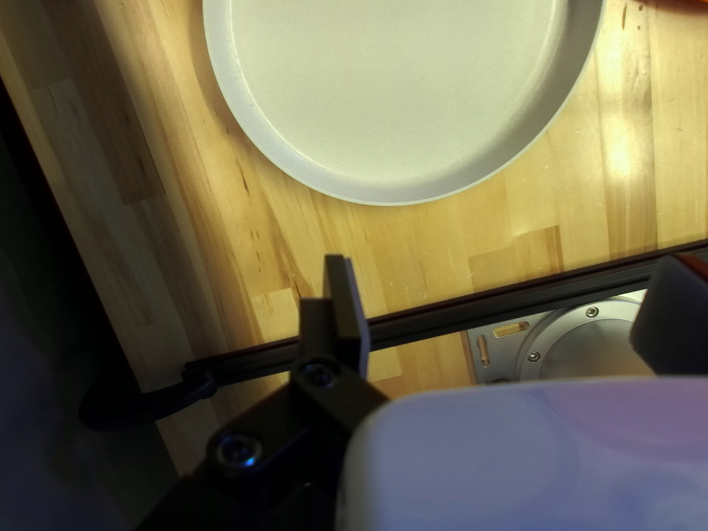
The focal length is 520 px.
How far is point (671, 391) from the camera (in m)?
0.077
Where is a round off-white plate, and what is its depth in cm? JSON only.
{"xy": [393, 95], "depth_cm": 36.1}
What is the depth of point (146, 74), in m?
0.365
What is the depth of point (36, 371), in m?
0.472
